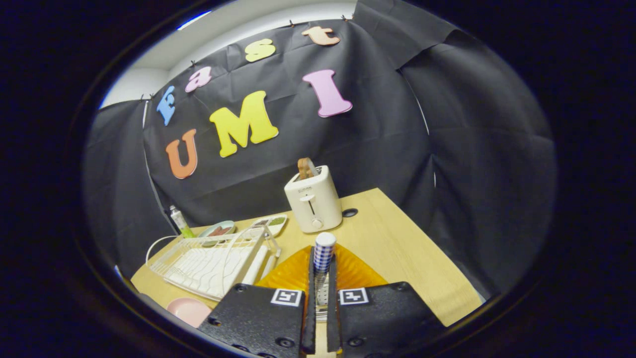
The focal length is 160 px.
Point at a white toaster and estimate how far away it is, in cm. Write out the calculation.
Pixel: (313, 199)
Edge pixels: (291, 209), (336, 192)
Apparent size = √((336 - 291)² + (209 - 192)²) = 48 px
Actual size ≈ 12.8 cm
Distance from the camera = focal length × actual size / apparent size = 160 × 12.8 / 48 = 42.7 cm
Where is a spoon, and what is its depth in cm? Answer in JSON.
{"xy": [324, 253], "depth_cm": 9.9}
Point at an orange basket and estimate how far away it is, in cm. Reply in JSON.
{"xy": [356, 270], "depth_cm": 9.4}
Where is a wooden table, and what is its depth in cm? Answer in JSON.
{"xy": [397, 248], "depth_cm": 26.7}
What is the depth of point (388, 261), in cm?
24.4
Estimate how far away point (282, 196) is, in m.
0.753
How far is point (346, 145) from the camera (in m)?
0.714
